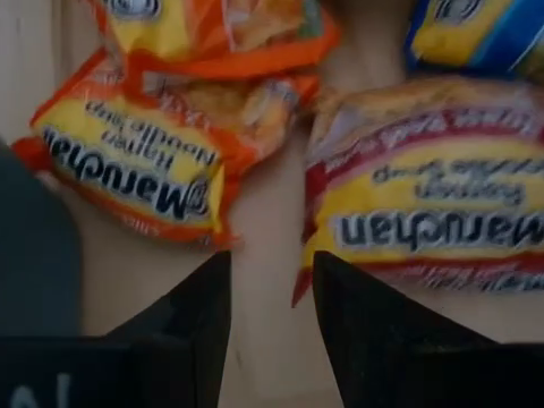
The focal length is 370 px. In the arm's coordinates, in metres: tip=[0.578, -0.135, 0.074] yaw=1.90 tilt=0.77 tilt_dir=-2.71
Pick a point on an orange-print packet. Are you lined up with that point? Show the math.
Orange-print packet: pixel (146, 170)
Where the gripper would land if it went straight down: (281, 305)
Error right in the picture ≈ -0.054 m
Error up in the picture ≈ 0.049 m
Picture right, in the arm's axes = (cos(yaw), sin(yaw)) = (cos(1.90), sin(1.90)) = (-0.323, 0.946)
Picture up, in the arm's axes = (-sin(yaw), cos(yaw)) = (-0.946, -0.323)
Move = error right × picture right + error up × picture up = -0.054 × (-0.323, 0.946) + 0.049 × (-0.946, -0.323) = (-0.029, -0.067) m
Goal = tip + move = (0.578, -0.135) + (-0.029, -0.067) = (0.549, -0.202) m
Distance to move = √((-0.029)² + (-0.067)²) = 0.073 m
Lined up (within 0.02 m)? 0.073 ≥ 0.02, so no
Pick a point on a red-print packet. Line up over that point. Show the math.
Red-print packet: pixel (447, 221)
Where the gripper would land if it went straight down: (281, 305)
Error right in the picture ≈ 0.062 m
Error up in the picture ≈ 0.022 m
Picture right, in the arm's axes = (cos(yaw), sin(yaw)) = (cos(1.90), sin(1.90)) = (-0.323, 0.946)
Picture up, in the arm's axes = (-sin(yaw), cos(yaw)) = (-0.946, -0.323)
Move = error right × picture right + error up × picture up = 0.062 × (-0.323, 0.946) + 0.022 × (-0.946, -0.323) = (-0.041, 0.052) m
Goal = tip + move = (0.578, -0.135) + (-0.041, 0.052) = (0.537, -0.083) m
Distance to move = √((-0.041)² + 0.052²) = 0.066 m
Lined up already (within 0.02 m)? 0.066 ≥ 0.02, so no
